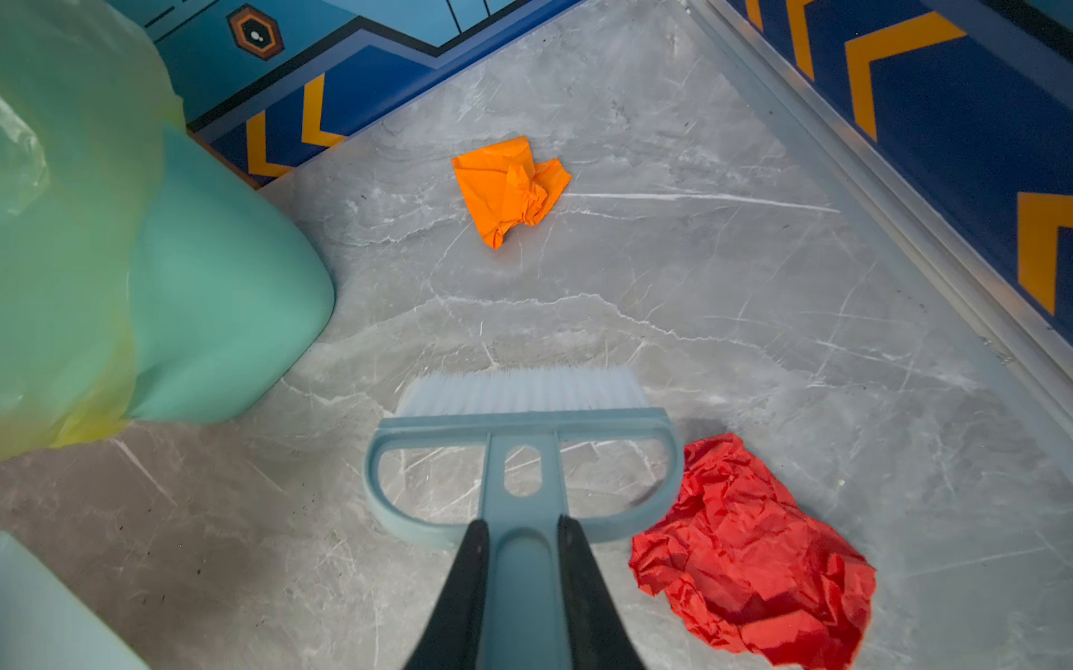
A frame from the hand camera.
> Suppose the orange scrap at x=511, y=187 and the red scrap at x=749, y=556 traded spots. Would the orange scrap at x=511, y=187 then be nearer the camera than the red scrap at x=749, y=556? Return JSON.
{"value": "yes"}
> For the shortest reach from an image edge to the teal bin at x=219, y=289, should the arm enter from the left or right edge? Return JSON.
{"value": "left"}
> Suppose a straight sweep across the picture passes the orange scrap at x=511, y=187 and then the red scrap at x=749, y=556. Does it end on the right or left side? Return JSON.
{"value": "right"}
